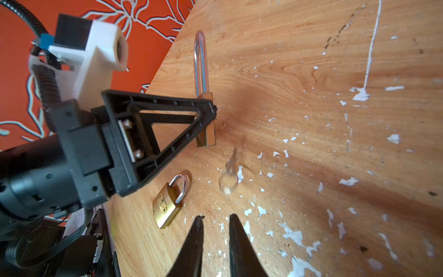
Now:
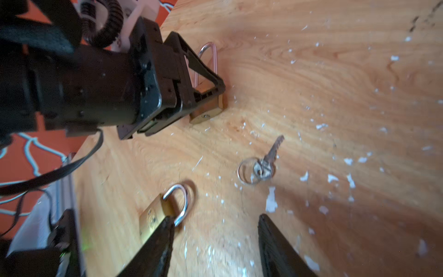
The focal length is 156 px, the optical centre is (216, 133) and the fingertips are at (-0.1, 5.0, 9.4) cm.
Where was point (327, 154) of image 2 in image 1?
[274, 138]
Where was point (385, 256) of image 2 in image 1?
[301, 196]
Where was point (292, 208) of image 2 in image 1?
[252, 177]
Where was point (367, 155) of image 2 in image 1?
[296, 135]
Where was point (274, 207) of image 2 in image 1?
[241, 179]
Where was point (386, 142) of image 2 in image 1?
[307, 124]
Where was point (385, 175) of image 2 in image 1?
[305, 146]
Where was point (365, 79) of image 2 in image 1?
[298, 83]
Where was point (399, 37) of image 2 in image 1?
[319, 52]
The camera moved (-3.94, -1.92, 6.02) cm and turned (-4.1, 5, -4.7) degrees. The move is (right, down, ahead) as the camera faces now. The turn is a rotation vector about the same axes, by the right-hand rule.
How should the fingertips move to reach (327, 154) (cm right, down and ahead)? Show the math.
In image 1: (274, 138)
Lens distortion: small
Without the rotation = (274, 138) rotated by (4.1, -5, 4.7) degrees = (259, 131)
Shift in x = 259 - 327 = -68 px
Pixels from centre = 259 - 216 = 43 px
Depth = (focal length * move right - pixels from centre * move ahead) / shift = (156 * (-3.94) - 43 * 6.02) / (-68) = (-614.64 - 258.86) / (-68) = -873.5 / (-68) = 12.8 cm
Right of the camera ≈ 9.2 cm
Down from the camera ≈ 1.6 cm
Offset = (right, down, depth) - fingertips = (9.2, 1.6, 12.8) - (-0.1, 5.0, 9.4) = (9.3, -3.4, 3.4) cm
If I closed now, would that point be between the fingertips? no
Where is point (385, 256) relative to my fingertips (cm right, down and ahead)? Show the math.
In image 1: (301, 196)
Lens distortion: small
Without the rotation = (301, 196) rotated by (4.1, -5, 4.7) degrees = (278, 187)
Shift in x = 278 - 385 = -107 px
Pixels from centre = 278 - 216 = 62 px
Depth = (focal length * move right - pixels from centre * move ahead) / shift = (156 * (-3.94) - 62 * 6.02) / (-107) = (-614.64 - 373.24) / (-107) = -987.88 / (-107) = 9.2 cm
Right of the camera ≈ 10.1 cm
Down from the camera ≈ 6.8 cm
Offset = (right, down, depth) - fingertips = (10.1, 6.8, 9.2) - (-0.1, 5.0, 9.4) = (10.2, 1.8, -0.2) cm
If I closed now, would that point be between the fingertips? no
